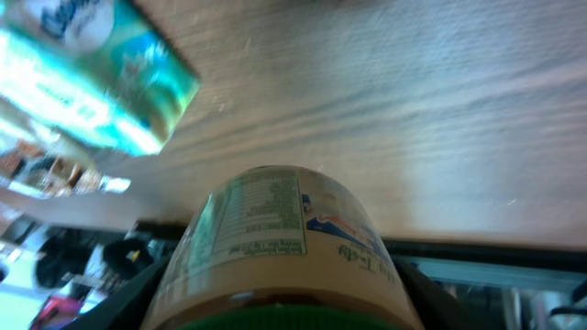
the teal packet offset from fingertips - 82 millimeters to the left / 54 millimeters up / 55 millimeters forward.
